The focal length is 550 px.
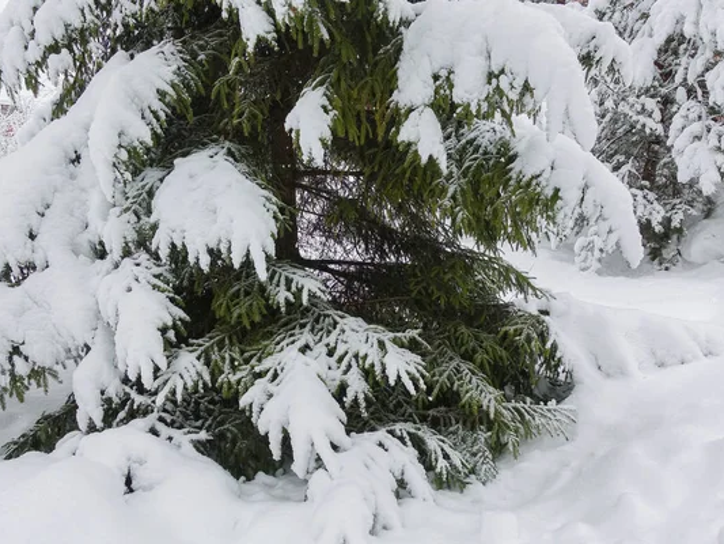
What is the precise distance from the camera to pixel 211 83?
2777mm

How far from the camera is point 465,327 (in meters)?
3.19

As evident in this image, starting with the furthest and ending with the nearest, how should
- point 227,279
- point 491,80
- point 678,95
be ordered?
point 678,95
point 227,279
point 491,80

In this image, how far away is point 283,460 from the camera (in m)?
3.09

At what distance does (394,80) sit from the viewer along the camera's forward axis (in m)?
2.46

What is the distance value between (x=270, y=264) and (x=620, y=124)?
31.2ft

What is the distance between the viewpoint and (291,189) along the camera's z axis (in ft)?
10.7

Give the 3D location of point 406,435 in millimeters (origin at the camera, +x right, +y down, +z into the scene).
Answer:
(226, 826, 2761)

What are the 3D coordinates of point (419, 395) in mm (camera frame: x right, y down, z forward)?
(301, 650, 2892)

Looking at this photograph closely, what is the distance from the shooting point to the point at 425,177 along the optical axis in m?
2.78

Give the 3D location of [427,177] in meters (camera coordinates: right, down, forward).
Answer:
(0.32, -0.46, 2.69)

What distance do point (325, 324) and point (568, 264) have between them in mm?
9160

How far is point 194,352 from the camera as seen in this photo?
8.77 feet

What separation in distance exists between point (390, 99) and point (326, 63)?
0.38 metres

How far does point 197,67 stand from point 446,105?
1209 mm

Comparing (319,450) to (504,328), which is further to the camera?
(504,328)

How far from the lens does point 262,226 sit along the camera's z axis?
241cm

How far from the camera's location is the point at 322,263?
344 cm

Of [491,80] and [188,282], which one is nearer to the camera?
[491,80]

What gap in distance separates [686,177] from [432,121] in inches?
327

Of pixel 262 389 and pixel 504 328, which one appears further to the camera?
pixel 504 328

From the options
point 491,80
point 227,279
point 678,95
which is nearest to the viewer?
point 491,80

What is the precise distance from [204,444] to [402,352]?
114 cm
